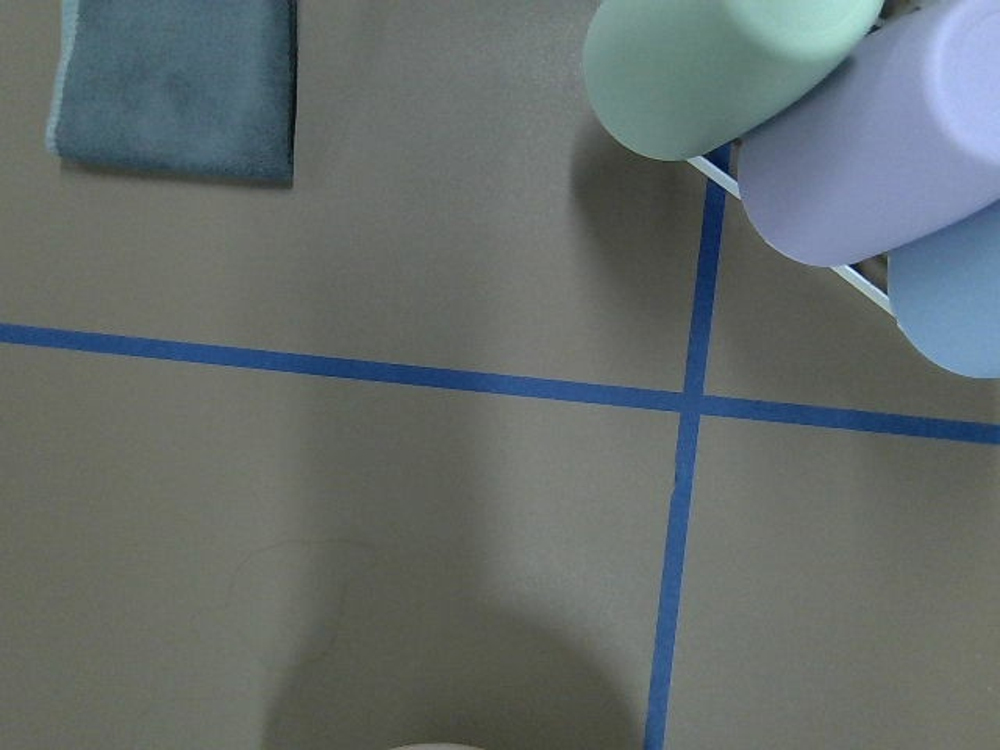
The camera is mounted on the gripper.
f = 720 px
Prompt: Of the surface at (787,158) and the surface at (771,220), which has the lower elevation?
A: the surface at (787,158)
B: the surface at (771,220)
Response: B

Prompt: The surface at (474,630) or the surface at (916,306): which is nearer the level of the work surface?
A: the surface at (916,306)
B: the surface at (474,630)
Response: B

